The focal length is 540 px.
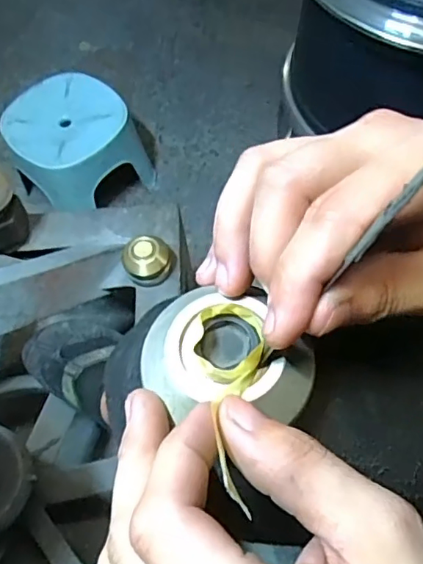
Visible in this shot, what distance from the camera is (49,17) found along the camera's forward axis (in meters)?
1.33

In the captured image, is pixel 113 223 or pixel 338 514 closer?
pixel 338 514

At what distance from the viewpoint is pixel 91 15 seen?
133.4 centimetres

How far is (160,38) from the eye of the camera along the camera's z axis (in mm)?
1262

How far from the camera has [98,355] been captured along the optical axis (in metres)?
0.62

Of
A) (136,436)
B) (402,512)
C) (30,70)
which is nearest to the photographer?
(402,512)

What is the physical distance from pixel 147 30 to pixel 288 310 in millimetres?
1327

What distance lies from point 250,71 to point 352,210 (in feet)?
3.70

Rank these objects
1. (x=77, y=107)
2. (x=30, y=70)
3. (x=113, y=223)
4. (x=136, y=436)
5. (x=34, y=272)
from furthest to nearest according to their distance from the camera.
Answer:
(x=30, y=70), (x=77, y=107), (x=113, y=223), (x=34, y=272), (x=136, y=436)

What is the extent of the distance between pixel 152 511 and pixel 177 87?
3.873ft

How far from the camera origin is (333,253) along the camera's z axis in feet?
0.51

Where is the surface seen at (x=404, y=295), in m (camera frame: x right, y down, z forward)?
(0.062, 0.004, 0.173)

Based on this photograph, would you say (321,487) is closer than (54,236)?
Yes

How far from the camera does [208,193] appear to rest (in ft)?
3.53

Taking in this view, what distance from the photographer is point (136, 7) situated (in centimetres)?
133.5

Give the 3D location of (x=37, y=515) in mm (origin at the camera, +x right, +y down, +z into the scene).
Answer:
(-213, 286, 670)

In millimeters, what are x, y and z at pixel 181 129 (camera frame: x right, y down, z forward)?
(-65, -326, 1156)

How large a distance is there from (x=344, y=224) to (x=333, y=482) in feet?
0.24

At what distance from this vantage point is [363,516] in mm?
145

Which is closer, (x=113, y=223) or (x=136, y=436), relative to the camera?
(x=136, y=436)

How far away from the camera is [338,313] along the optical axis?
0.16 meters

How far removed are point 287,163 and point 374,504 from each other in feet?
0.34

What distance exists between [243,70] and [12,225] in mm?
711
